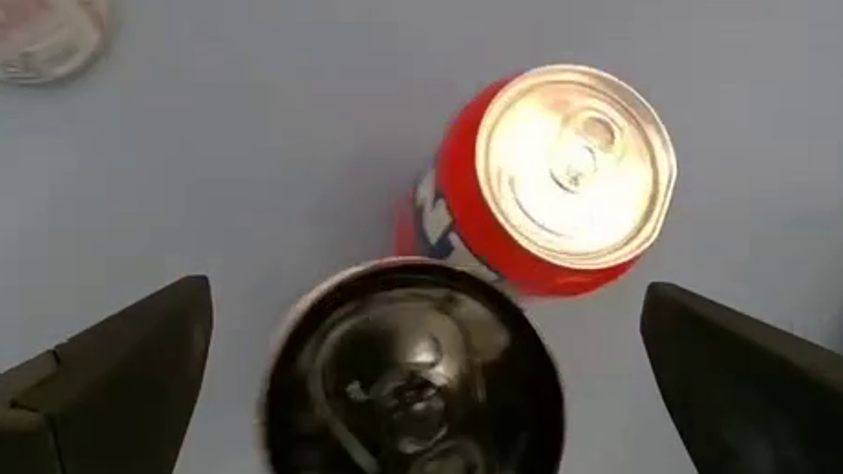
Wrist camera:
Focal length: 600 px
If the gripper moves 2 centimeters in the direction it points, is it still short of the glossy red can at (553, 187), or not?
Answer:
yes
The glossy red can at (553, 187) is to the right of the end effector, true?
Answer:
yes
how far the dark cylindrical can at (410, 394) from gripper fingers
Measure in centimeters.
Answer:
1.6 centimeters
